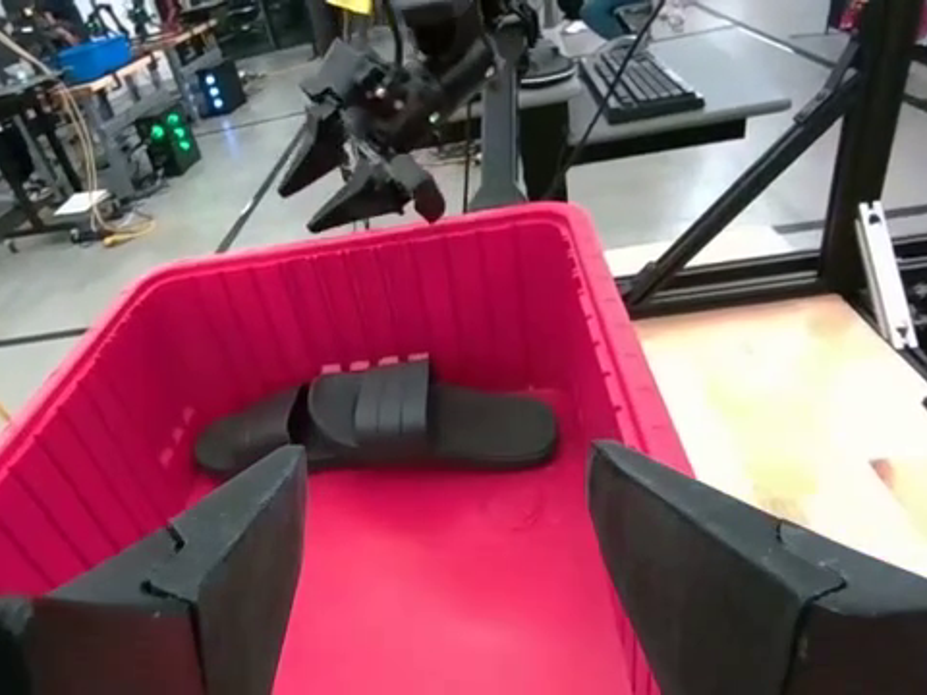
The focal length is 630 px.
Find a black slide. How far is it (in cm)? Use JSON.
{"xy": [375, 417], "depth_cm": 55.7}
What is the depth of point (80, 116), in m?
4.212
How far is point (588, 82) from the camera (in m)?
1.294
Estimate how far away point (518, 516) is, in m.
0.525
